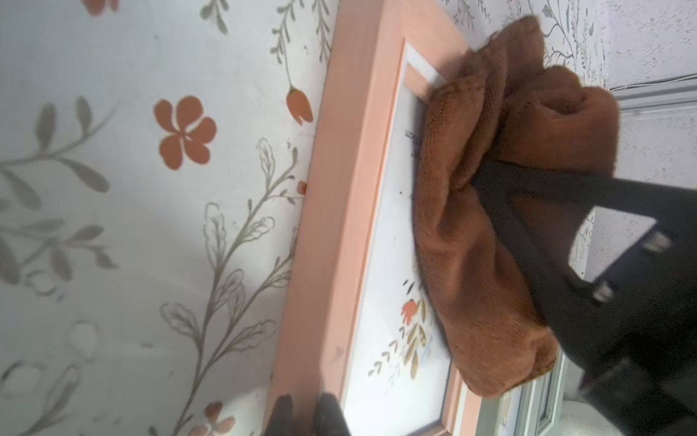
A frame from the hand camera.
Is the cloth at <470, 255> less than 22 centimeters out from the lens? Yes.
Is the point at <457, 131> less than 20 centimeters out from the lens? Yes.
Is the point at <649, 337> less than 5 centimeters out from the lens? No.
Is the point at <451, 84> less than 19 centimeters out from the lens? Yes.
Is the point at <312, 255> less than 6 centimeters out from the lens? No.
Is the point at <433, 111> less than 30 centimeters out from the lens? Yes.
